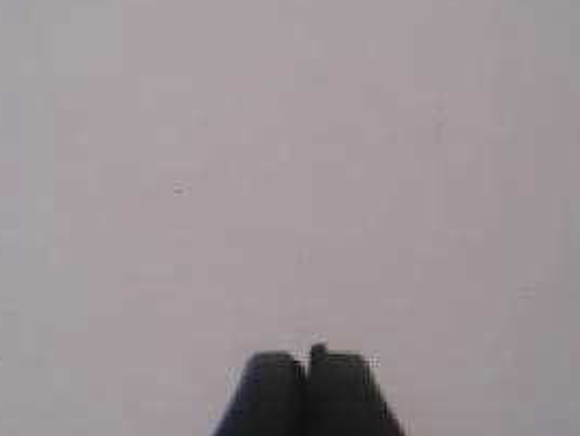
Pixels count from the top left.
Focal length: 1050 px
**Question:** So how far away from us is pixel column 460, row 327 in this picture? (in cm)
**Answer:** 28.3 cm

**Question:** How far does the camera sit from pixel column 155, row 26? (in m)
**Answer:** 0.393 m

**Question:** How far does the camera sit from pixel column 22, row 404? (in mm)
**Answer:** 273 mm

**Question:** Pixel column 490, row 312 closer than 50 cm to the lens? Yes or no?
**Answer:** Yes

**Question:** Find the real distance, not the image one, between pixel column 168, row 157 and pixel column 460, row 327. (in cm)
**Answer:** 11.2 cm

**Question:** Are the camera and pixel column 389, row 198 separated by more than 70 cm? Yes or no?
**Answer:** No

